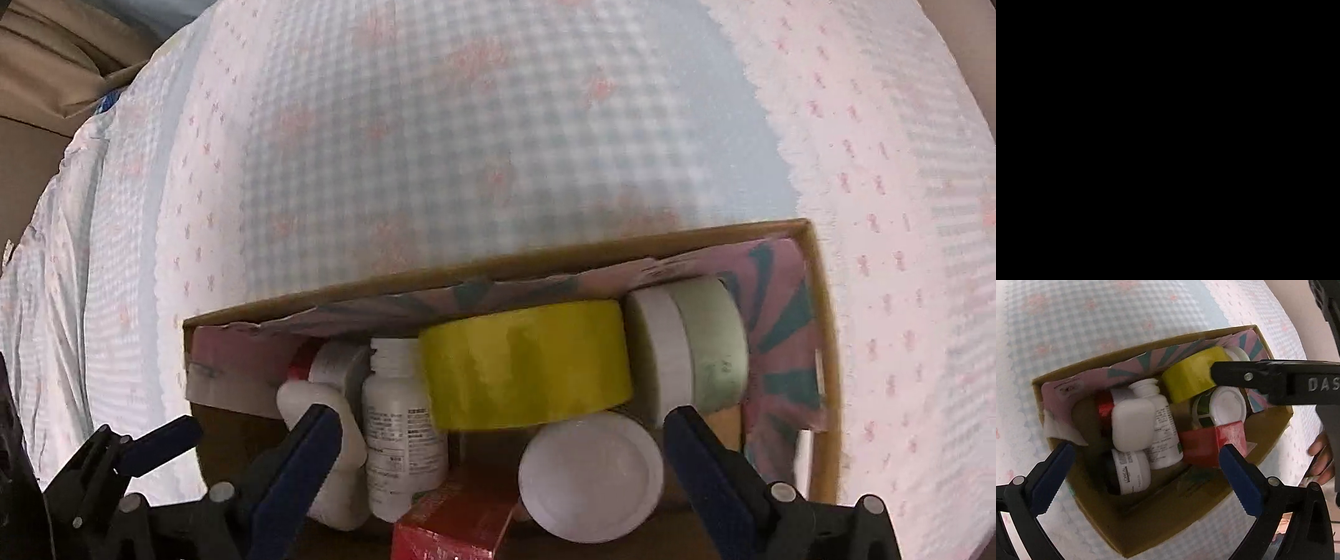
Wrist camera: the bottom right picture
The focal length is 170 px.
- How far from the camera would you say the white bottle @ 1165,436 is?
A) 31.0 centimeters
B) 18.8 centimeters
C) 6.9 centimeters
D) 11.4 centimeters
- B) 18.8 centimeters
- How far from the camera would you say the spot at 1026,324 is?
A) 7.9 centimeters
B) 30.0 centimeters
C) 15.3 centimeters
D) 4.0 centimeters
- C) 15.3 centimeters
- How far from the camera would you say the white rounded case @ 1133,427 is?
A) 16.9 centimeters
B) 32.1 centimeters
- A) 16.9 centimeters
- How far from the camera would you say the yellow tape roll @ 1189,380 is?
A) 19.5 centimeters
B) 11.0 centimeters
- A) 19.5 centimeters
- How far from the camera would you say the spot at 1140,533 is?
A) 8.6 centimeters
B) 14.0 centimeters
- B) 14.0 centimeters
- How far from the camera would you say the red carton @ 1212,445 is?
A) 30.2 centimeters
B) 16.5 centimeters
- B) 16.5 centimeters
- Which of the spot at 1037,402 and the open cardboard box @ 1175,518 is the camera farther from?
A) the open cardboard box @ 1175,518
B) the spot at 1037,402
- A) the open cardboard box @ 1175,518
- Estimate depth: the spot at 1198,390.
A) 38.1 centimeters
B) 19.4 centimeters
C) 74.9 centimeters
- B) 19.4 centimeters
